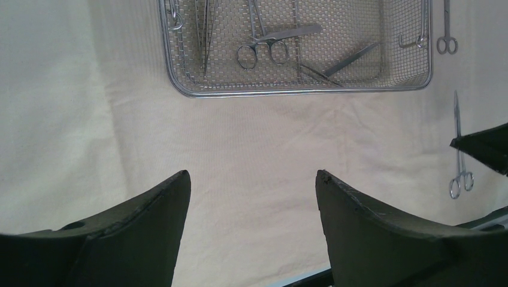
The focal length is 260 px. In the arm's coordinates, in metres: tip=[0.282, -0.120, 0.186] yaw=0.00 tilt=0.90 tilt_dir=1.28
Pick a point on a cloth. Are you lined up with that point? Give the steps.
Cloth: at (103, 131)
Spot straight below the gripper: (204, 154)
Error right in the picture ≈ -0.108 m
Error up in the picture ≈ 0.028 m
Picture right, in the arm's axes = (cos(yaw), sin(yaw)) = (cos(0.00), sin(0.00)) = (1.000, 0.000)
Picture up, in the arm's axes = (-sin(yaw), cos(yaw)) = (0.000, 1.000)
Move = error right × picture right + error up × picture up = -0.108 × (1.000, 0.000) + 0.028 × (0.000, 1.000) = (-0.108, 0.028) m
Goal = tip + move = (0.282, -0.120) + (-0.108, 0.028) = (0.174, -0.092) m
Distance to move = √((-0.108)² + 0.028²) = 0.112 m
Lined up (within 0.02 m)? 0.112 ≥ 0.02, so no
